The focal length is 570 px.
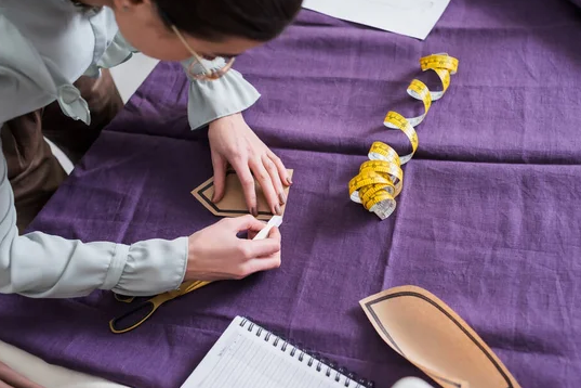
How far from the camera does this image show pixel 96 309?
0.85 meters

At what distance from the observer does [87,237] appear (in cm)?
94

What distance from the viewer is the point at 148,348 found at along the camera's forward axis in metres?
0.80

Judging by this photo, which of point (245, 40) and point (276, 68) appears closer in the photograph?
point (245, 40)

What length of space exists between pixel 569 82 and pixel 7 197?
91cm

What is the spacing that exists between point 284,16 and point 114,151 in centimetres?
59

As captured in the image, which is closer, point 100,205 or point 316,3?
point 100,205

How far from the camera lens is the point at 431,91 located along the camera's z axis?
3.35 feet

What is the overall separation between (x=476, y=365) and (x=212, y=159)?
20.7 inches

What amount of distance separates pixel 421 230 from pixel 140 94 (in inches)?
24.8

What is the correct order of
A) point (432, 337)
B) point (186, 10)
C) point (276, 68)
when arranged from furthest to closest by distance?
1. point (276, 68)
2. point (432, 337)
3. point (186, 10)

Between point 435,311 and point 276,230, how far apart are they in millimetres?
263

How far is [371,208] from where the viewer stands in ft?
2.87

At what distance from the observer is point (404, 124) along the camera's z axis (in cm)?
96

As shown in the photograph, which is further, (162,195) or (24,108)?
(162,195)

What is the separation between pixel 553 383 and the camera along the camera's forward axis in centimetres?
69

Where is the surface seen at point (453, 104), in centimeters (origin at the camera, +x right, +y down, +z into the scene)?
(29, -16, 101)

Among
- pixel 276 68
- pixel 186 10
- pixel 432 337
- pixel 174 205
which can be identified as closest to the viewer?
pixel 186 10

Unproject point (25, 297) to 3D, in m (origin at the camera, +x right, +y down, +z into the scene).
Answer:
(-0.40, 0.16, 0.88)

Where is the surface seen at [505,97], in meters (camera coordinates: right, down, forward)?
(0.38, -0.17, 1.00)

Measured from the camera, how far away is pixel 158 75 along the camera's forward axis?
1.18 m

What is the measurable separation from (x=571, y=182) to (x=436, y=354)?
35 centimetres

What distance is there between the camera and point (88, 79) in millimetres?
1115
